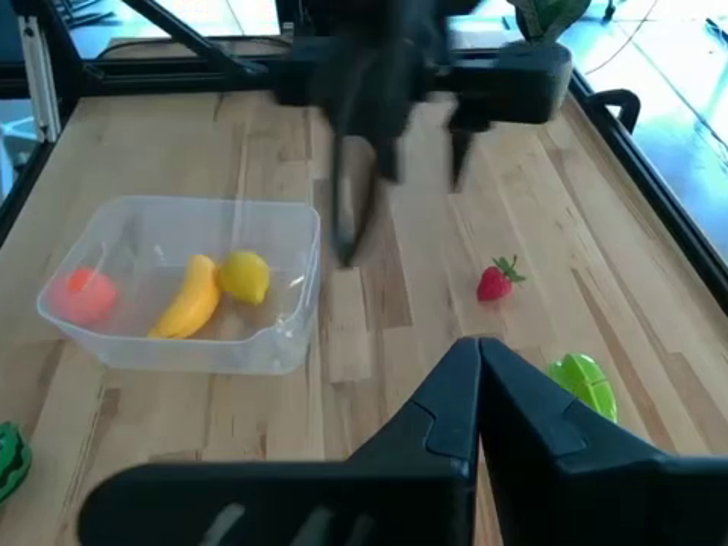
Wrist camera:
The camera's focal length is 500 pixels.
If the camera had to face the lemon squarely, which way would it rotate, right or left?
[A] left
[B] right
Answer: [A]
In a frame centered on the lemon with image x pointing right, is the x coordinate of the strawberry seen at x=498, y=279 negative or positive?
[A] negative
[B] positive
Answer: [B]
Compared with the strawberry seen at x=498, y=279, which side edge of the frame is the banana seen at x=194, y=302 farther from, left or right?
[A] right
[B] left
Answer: [A]
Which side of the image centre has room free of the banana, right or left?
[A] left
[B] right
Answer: [B]
